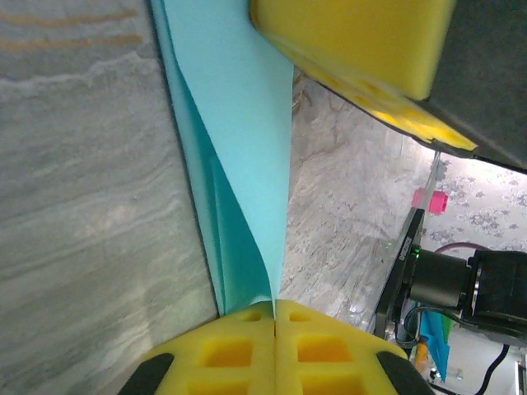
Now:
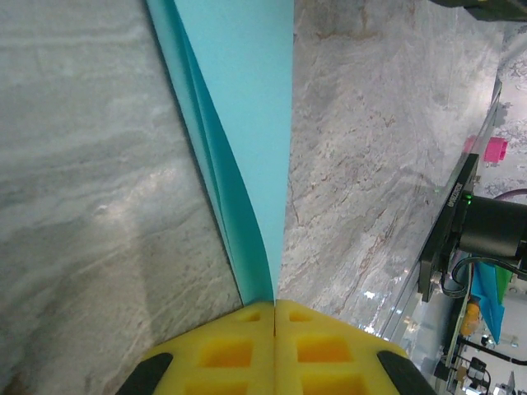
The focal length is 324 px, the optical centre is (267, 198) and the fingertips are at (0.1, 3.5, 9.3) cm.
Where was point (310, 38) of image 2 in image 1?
[294, 164]
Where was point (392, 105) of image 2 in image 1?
[355, 192]
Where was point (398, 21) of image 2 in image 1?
[360, 127]
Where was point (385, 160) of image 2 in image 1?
[349, 238]
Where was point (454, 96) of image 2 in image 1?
[403, 168]
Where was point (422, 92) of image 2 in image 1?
[378, 174]
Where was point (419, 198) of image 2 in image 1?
[375, 260]
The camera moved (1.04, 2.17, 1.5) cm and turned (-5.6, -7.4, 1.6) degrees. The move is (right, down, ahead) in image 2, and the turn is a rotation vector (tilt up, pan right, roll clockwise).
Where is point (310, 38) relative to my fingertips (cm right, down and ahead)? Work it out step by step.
Match in image 1: (294, 164)
Lens distortion: small
Corrected for the turn = (294, 164) rotated by (5.6, 7.4, -1.6) degrees = (336, 129)
Parallax in y = 129 - 38 = 91 px
Pixels from centre = 129 - 198 = -69 px
Depth = (focal length * move down - pixels from centre * move ahead) / parallax = (324 * 2.17 - (-69) * 1.5) / 91 = (703.08 - (-103.5)) / 91 = 806.58 / 91 = 8.9 cm
Right of the camera = (x - centre x) * depth / focal length = (310 - 267) * 8.9 / 324 = 1.2 cm
Down from the camera = (y - centre y) * depth / focal length = (38 - 198) * 8.9 / 324 = -4.4 cm
Offset = (right, down, depth) - fingertips = (1.2, -4.4, 8.9) - (0.1, 3.5, 9.3) = (1.1, -7.9, -0.4) cm
Between the fingers? no
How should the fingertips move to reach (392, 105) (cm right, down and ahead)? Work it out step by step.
Match in image 1: (355, 192)
Lens distortion: small
Corrected for the turn = (355, 192) rotated by (5.6, 7.4, -1.6) degrees = (402, 156)
Parallax in y = 156 - 105 = 51 px
Pixels from centre = 156 - 198 = -42 px
Depth = (focal length * move down - pixels from centre * move ahead) / parallax = (324 * 2.17 - (-42) * 1.5) / 51 = (703.08 - (-63)) / 51 = 766.08 / 51 = 15.0 cm
Right of the camera = (x - centre x) * depth / focal length = (392 - 267) * 15.0 / 324 = 5.8 cm
Down from the camera = (y - centre y) * depth / focal length = (105 - 198) * 15.0 / 324 = -4.3 cm
Offset = (right, down, depth) - fingertips = (5.8, -4.3, 15.0) - (0.1, 3.5, 9.3) = (5.7, -7.8, 5.7) cm
Between the fingers? no
